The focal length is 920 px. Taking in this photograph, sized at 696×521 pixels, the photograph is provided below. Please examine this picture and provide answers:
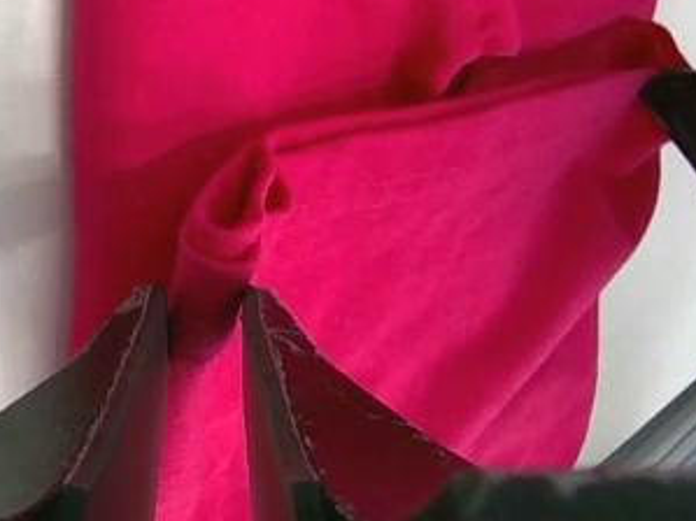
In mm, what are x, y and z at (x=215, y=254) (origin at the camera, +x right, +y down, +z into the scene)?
(-22, -1, 150)

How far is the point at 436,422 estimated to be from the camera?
26.9 cm

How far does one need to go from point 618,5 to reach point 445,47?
2.88 inches

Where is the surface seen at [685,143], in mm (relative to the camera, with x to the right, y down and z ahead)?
(101, -36, 299)

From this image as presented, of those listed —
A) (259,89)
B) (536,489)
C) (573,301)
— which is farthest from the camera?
(573,301)

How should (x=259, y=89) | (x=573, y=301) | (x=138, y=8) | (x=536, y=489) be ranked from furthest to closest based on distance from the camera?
(x=573, y=301)
(x=259, y=89)
(x=138, y=8)
(x=536, y=489)

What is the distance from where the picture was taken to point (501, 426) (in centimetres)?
30.8

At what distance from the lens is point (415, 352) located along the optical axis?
0.25m

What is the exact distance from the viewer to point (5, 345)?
162 mm

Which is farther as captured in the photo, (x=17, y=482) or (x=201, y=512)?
(x=201, y=512)

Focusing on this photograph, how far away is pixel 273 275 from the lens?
20.2 cm

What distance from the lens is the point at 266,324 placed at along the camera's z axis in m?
0.13

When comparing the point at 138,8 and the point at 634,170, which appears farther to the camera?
the point at 634,170

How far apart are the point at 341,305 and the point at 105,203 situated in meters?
0.08

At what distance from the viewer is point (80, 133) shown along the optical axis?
0.15 m

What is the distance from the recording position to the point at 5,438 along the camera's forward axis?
0.09 metres

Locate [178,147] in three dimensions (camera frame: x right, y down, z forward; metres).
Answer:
(-0.031, -0.020, 0.168)

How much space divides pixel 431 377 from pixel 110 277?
12.1 centimetres

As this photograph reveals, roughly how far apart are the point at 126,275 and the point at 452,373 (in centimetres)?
12.5

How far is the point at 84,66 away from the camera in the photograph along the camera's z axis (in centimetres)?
14.9

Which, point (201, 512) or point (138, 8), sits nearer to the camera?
point (138, 8)

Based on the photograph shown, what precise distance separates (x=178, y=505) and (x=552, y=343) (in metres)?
0.15
